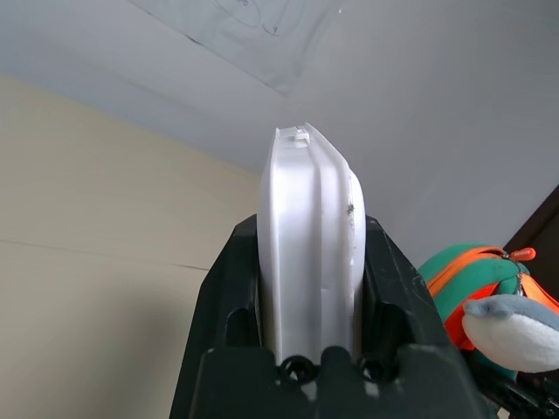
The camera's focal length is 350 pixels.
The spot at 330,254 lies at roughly 8.4 centimetres from the camera.
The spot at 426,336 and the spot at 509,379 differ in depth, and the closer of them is the spot at 426,336.
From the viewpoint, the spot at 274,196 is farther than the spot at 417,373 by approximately 2.3 centimetres.
